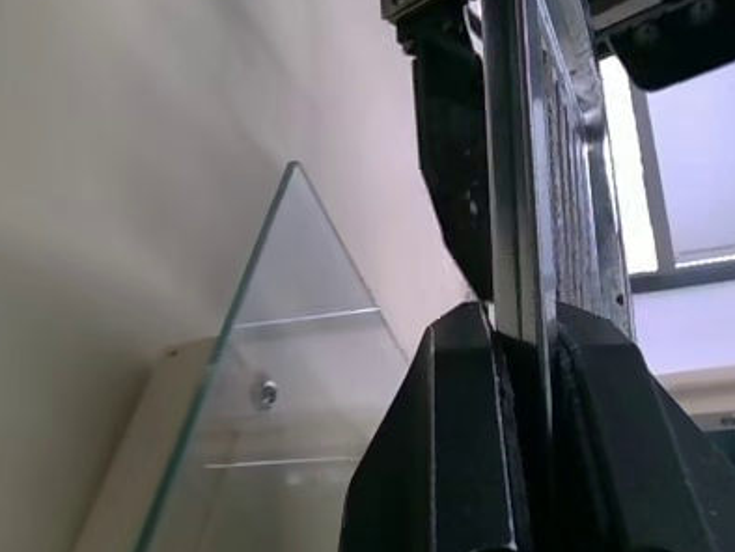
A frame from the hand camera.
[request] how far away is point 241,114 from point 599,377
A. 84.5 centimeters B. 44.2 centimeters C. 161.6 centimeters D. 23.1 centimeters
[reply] D
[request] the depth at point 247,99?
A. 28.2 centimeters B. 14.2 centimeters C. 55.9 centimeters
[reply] A
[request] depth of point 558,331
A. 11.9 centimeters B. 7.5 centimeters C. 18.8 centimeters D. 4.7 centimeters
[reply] B
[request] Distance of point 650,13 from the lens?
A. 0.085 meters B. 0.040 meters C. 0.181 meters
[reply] C
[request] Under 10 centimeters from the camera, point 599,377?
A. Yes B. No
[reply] A
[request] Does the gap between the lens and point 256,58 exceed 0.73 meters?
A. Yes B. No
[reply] B
